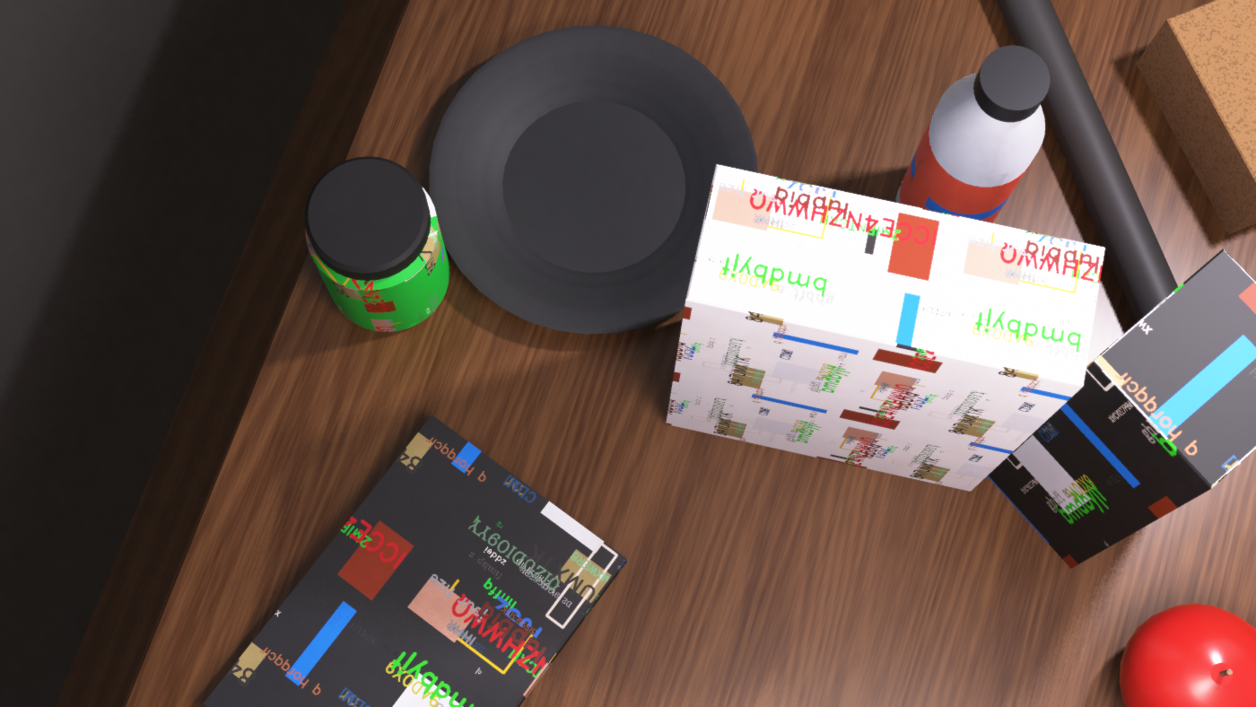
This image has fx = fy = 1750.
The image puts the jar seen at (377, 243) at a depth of 78.9 cm.
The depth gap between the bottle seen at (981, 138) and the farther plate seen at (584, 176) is 12.7 cm.
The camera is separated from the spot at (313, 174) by 155.9 cm.
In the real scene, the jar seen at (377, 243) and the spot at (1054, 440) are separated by 31.1 cm, point to point.
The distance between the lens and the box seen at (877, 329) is 66.2 cm.
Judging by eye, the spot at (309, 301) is 88.0 cm from the camera.
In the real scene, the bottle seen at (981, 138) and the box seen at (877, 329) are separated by 14.9 cm, point to point.
